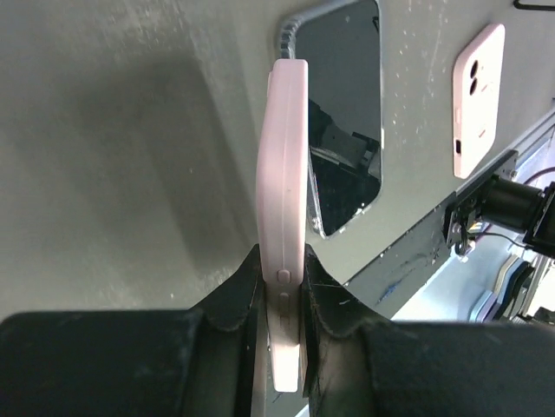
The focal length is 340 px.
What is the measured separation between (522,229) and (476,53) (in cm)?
24.3

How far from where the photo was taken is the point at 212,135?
6.60 inches

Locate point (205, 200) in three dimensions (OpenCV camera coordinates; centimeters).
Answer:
(-4.0, -0.5, 17.9)

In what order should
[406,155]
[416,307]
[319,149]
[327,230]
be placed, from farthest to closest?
[416,307] → [406,155] → [327,230] → [319,149]

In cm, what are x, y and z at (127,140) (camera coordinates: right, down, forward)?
(-6.5, -2.9, 14.2)

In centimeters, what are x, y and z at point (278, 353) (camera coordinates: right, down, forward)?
(-0.1, 4.9, 11.6)

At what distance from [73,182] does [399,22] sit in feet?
0.732

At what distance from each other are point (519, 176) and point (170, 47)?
0.645 meters

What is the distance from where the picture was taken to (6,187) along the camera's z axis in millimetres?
120

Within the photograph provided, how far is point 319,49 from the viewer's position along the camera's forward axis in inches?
7.08

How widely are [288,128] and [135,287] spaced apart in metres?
0.129

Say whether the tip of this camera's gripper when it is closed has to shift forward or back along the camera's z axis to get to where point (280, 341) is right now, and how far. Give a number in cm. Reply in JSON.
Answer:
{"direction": "back", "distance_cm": 3.7}

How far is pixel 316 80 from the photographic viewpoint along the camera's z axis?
186 mm

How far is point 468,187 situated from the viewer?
1.441 ft

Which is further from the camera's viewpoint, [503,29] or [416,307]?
[416,307]

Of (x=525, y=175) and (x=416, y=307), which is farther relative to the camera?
(x=525, y=175)

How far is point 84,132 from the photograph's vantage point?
13.0 cm

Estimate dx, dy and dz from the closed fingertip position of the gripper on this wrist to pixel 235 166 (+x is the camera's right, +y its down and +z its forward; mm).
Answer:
(-26, -42, 34)

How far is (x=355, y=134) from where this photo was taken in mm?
228

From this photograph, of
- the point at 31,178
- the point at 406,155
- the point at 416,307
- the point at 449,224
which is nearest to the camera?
the point at 31,178

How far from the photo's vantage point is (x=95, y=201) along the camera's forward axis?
14.2cm

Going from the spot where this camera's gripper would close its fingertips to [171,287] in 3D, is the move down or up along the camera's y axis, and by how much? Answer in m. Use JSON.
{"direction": "down", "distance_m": 0.023}

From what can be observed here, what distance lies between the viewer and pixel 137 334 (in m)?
0.033

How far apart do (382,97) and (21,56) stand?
0.198m

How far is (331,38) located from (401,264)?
0.901ft

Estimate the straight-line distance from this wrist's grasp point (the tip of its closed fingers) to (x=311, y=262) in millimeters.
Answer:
34

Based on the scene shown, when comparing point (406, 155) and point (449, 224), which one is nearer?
point (406, 155)
